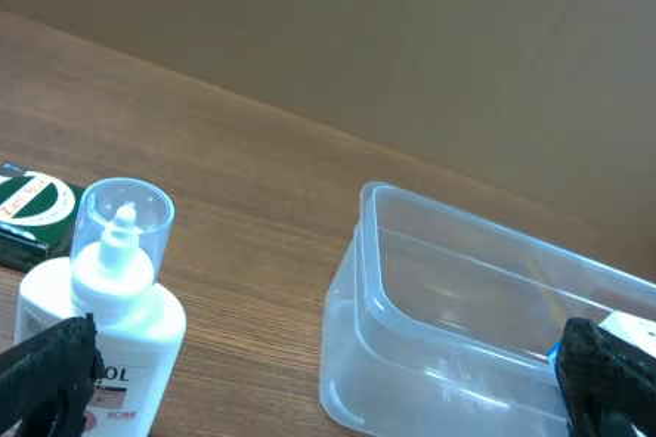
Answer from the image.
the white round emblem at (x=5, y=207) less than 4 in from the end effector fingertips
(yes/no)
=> No
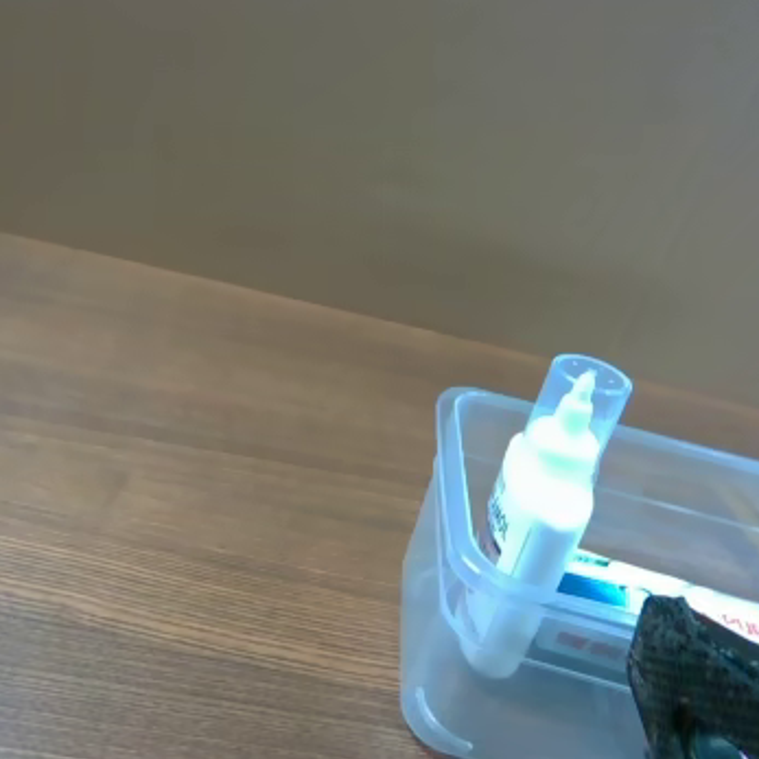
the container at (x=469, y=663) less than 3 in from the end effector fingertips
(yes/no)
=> No
